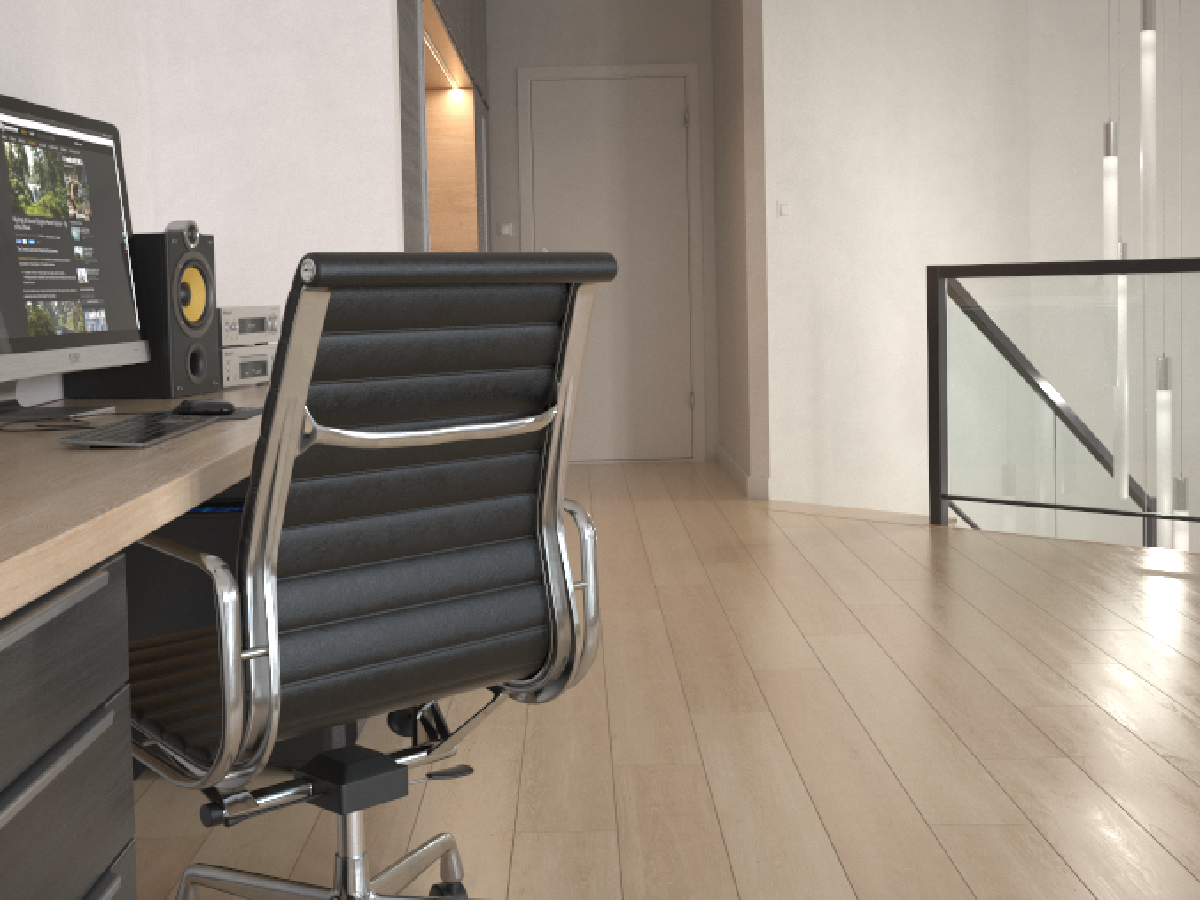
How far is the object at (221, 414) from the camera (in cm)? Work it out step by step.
Opposite edges: (171, 410), (259, 416)
Actual size ≈ 14.9 cm
Apparent size = √((259 - 171)² + (416 - 410)²) = 88 px
Focal length ≈ 1570 px
Depth = focal length × actual size / apparent size = 1570 × 14.9 / 88 = 265.8 cm
